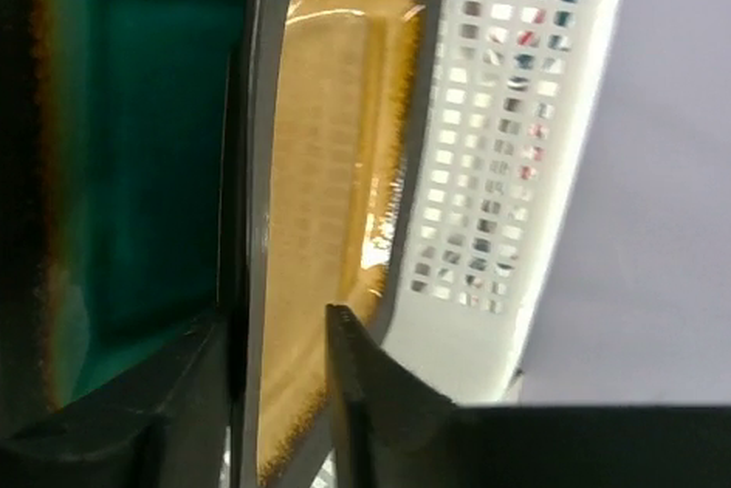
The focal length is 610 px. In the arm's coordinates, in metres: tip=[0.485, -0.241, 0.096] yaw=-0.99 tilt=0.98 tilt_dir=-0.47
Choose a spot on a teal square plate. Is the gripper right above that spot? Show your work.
Teal square plate: at (137, 132)
Going straight down, the gripper lands at: (101, 238)
Offset right in the picture: about 0.018 m
Offset up in the picture: about 0.030 m
Picture right, in the arm's axes = (cos(yaw), sin(yaw)) = (cos(-0.99), sin(-0.99)) = (0.549, -0.836)
Picture up, in the arm's axes = (-sin(yaw), cos(yaw)) = (0.836, 0.549)
Move = offset right * picture right + offset up * picture up = 0.018 * (0.549, -0.836) + 0.030 * (0.836, 0.549) = (0.035, 0.001) m
Target = tip + move = (0.485, -0.241) + (0.035, 0.001) = (0.520, -0.240) m
Distance to move = sqrt(0.035^2 + 0.001^2) = 0.035 m
Lined up (within 0.02 m)? 0.035 >= 0.02, so no
